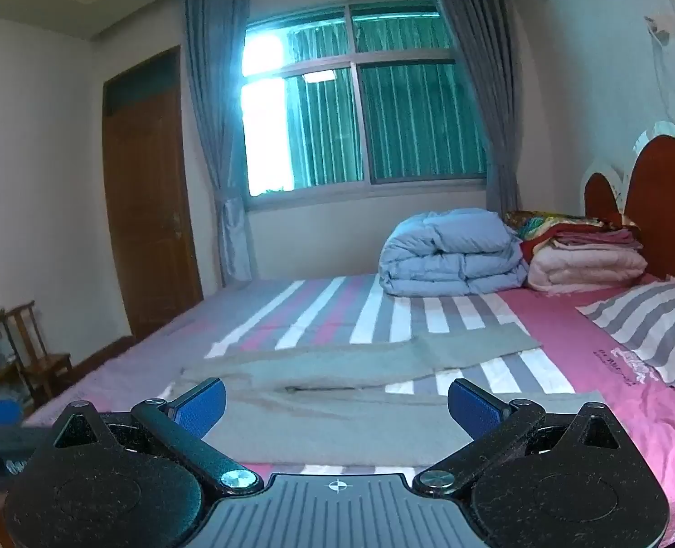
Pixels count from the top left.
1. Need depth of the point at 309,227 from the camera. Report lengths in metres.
about 2.190m
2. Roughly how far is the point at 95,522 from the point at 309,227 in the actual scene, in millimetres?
about 2188mm
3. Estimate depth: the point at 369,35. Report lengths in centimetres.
about 191.7cm
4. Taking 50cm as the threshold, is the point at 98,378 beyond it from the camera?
yes
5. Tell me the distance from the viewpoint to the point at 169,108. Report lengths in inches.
about 81.0in
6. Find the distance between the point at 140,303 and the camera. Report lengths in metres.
about 2.512m
